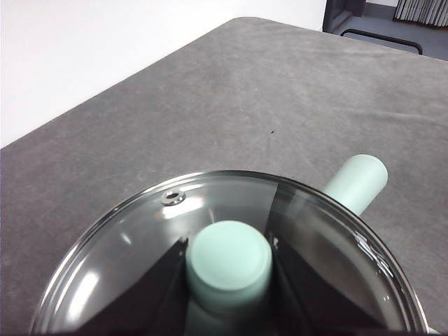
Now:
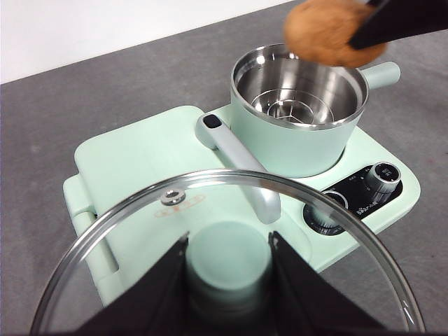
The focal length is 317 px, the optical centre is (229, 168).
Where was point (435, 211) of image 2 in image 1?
out of view
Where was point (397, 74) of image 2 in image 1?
[385, 176]
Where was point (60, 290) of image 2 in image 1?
moved
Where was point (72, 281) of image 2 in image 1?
moved
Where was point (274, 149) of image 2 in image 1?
out of view
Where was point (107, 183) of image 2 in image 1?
out of view
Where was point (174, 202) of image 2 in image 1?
moved
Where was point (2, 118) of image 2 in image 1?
out of view
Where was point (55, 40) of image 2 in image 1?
out of view
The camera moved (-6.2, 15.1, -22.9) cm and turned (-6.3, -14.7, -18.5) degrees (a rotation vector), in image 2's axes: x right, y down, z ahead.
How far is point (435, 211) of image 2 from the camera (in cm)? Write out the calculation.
In image 1: out of view, so can't triangulate
Estimated depth ≈ 42.6 cm
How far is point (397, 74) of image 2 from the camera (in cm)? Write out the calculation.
In image 1: (385, 176)
Lens distortion: small
Corrected for the turn = (385, 176) rotated by (6.3, 14.7, 18.5) degrees = (493, 212)
Parallax in y = 212 − 74 = 138 px
Pixels from centre = 212 − 168 = 44 px
Depth = (focal length × move down − pixels from centre × move ahead) / parallax = (317 × 15.1 − 44 × (-22.9)) / 138 = (4786.7 − (-1007.6)) / 138 = 5794.3 / 138 = 42.0 cm
